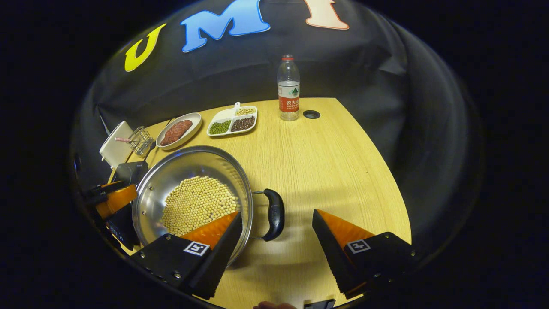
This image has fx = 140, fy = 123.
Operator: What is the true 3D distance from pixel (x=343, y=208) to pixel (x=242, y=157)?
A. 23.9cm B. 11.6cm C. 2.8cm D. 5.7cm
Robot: A
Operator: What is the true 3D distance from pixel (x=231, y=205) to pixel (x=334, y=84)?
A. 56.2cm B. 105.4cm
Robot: A
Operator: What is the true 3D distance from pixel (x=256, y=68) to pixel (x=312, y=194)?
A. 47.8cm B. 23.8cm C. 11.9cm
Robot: A
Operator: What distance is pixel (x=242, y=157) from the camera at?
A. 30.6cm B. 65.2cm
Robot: A
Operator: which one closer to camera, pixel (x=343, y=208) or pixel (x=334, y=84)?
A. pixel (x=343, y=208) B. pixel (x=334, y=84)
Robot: A
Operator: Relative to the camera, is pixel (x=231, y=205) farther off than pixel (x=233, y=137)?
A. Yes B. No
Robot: B
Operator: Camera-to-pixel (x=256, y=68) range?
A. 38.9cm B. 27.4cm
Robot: A
